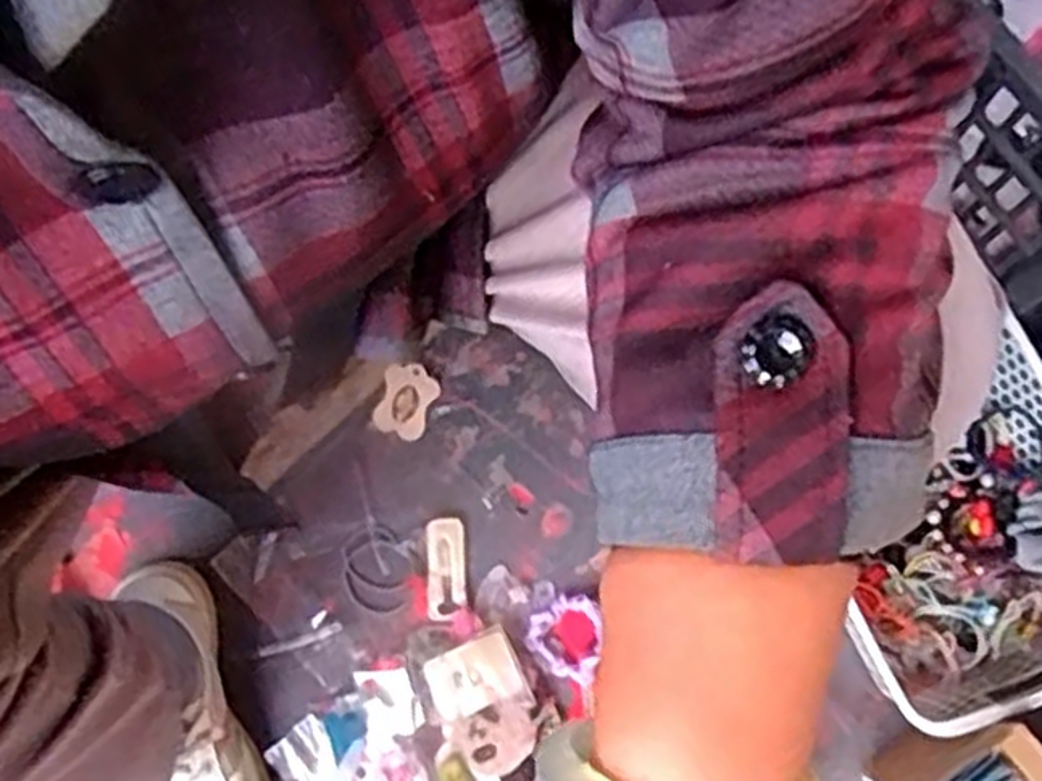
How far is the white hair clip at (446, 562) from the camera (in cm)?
78.1
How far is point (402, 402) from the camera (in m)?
0.804
